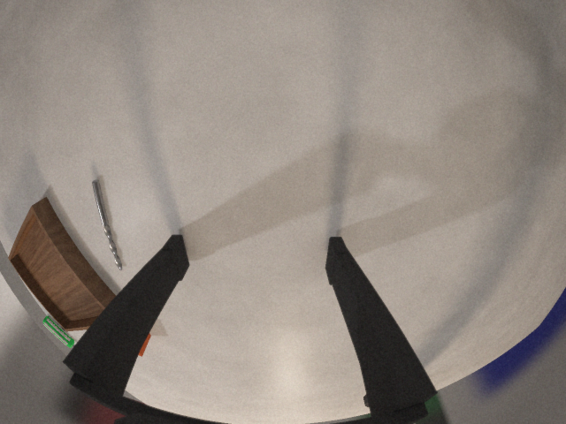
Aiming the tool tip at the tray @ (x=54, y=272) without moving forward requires 9.8 inches left and 1.9 inches down.
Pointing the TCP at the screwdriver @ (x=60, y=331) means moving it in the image down.
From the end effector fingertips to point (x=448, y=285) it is 7.5 inches.
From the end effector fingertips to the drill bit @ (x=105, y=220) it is 4.5 inches.
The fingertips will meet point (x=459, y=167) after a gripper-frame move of 5.6 inches right, 2.4 inches up and 0.2 inches forward.
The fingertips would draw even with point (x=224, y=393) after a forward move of 0.2 inches.
